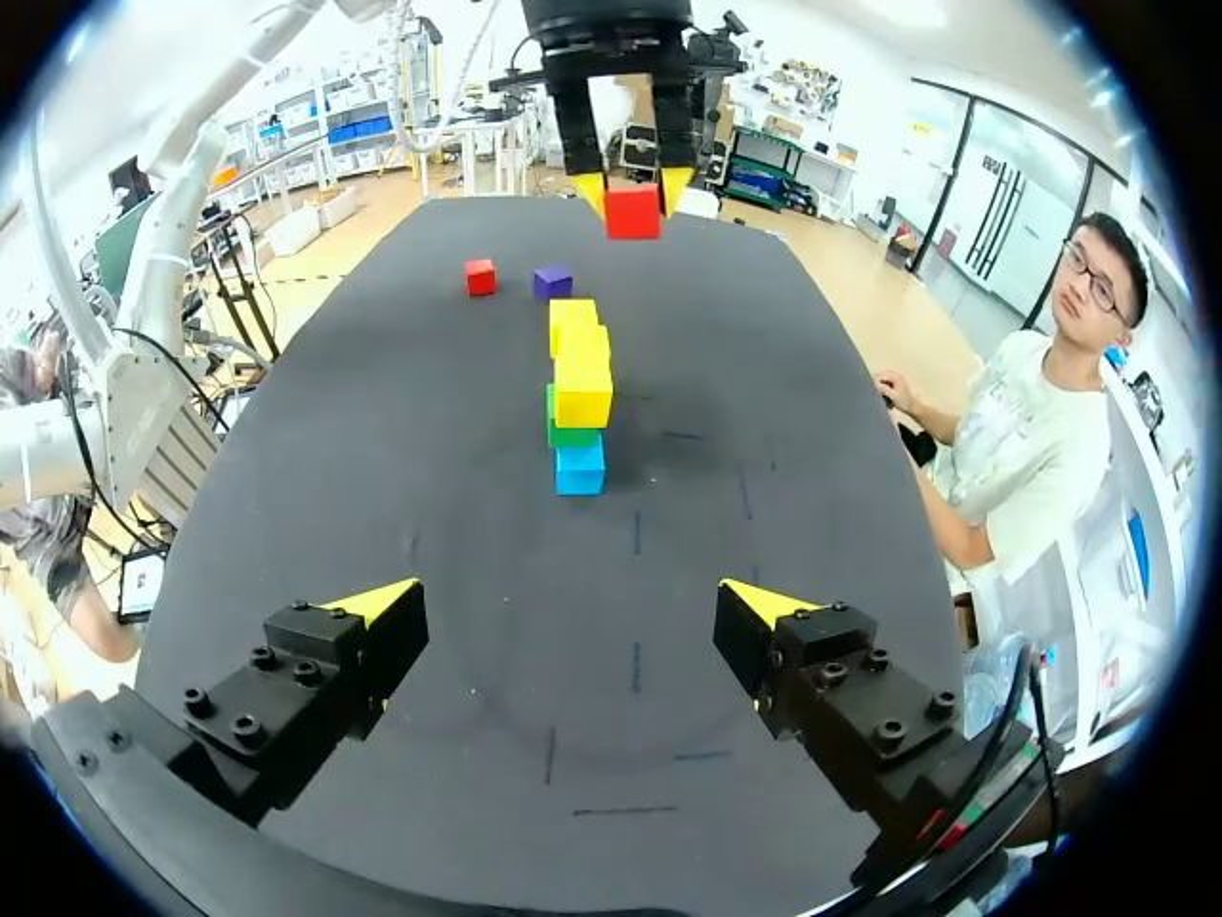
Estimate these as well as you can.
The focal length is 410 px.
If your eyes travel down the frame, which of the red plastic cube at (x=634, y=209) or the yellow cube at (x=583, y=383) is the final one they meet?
The yellow cube.
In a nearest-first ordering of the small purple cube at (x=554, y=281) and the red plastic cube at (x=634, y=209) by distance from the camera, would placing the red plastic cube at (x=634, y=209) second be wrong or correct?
Wrong.
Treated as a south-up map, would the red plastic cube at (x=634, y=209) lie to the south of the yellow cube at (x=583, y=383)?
Yes.
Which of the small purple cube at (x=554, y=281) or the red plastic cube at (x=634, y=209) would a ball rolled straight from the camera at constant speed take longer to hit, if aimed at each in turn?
The small purple cube.
